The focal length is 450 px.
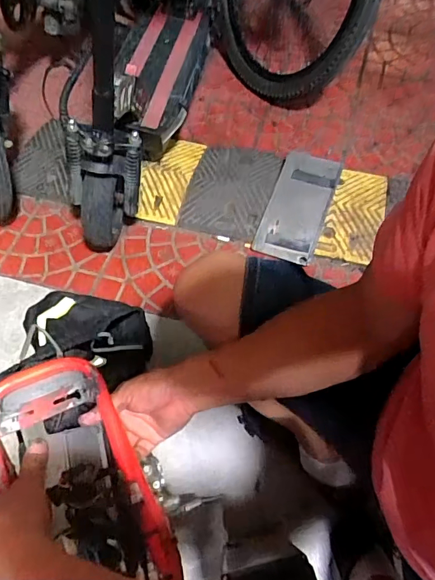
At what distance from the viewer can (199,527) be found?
80.0 cm

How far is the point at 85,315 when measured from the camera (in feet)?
2.690

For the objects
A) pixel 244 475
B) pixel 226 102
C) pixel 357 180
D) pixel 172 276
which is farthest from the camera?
pixel 226 102

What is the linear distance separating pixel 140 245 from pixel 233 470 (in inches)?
22.57

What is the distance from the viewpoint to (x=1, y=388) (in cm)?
51.0

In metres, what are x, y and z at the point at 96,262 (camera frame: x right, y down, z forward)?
(-0.292, -0.065, 1.076)

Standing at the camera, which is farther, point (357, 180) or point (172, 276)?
point (357, 180)

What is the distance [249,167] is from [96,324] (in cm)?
63.8

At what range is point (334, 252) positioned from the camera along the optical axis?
1062 millimetres

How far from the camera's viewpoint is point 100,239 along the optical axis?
37.99 inches

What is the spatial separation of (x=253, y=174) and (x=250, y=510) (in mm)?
813

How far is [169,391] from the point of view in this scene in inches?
21.69

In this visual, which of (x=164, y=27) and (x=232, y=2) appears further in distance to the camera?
(x=232, y=2)

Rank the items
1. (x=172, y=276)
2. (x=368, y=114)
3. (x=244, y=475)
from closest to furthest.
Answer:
(x=244, y=475) < (x=172, y=276) < (x=368, y=114)

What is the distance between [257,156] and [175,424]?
2.870 feet

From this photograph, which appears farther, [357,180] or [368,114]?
[368,114]

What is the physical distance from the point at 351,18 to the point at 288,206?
0.486 meters

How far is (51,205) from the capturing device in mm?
1187

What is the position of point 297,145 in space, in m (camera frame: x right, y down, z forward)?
(0.232, -0.420, 1.297)

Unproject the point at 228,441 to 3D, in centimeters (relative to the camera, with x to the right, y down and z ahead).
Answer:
(2.1, 29.8, 87.6)

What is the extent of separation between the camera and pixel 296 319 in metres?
0.547

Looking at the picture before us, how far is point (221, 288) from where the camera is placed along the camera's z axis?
0.593 metres

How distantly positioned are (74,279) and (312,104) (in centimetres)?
92.6
